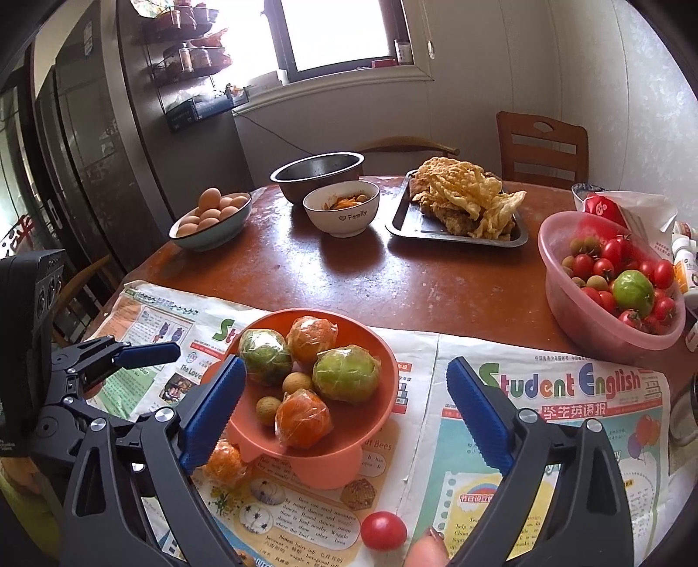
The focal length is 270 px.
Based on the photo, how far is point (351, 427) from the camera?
0.570ft

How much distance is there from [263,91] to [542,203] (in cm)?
117.6

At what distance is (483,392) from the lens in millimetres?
84

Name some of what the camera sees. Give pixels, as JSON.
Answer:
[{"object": "pink plastic basin", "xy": [563, 297]}]

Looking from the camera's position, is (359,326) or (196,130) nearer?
(359,326)

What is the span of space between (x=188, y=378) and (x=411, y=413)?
22.2 cm

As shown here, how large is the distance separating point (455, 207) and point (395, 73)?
0.89m

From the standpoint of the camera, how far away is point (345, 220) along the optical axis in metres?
0.35

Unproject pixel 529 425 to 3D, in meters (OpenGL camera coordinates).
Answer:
(0.057, -0.043, -0.061)

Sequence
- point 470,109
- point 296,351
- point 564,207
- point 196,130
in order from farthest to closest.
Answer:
1. point 470,109
2. point 196,130
3. point 564,207
4. point 296,351

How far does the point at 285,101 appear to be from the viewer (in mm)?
952

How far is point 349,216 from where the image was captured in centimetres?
34.4

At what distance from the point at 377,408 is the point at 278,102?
4.078ft

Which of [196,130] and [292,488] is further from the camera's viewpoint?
[196,130]

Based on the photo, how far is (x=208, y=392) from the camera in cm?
8.3

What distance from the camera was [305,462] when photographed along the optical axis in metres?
0.14

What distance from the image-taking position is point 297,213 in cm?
49.7

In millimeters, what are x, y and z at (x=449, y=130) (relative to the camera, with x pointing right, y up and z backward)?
(436, 667, -931)
